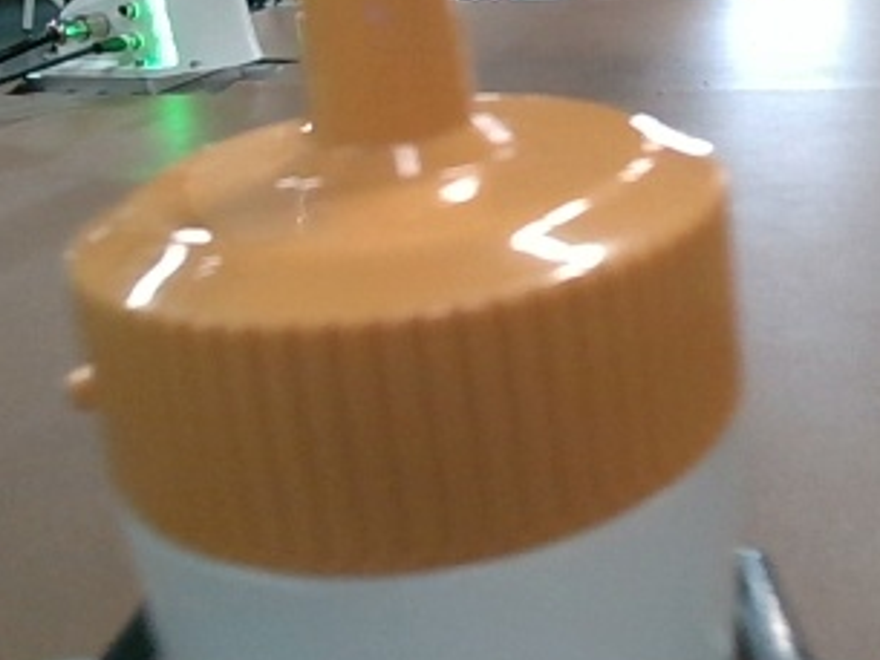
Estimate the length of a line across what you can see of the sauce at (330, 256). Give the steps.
Physical size ≈ 5.7 cm
Edges: (70, 256), (731, 256)
Apparent size = 731 - 70 = 661 px
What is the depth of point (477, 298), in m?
0.081
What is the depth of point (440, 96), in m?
0.095
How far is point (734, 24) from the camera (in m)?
1.349
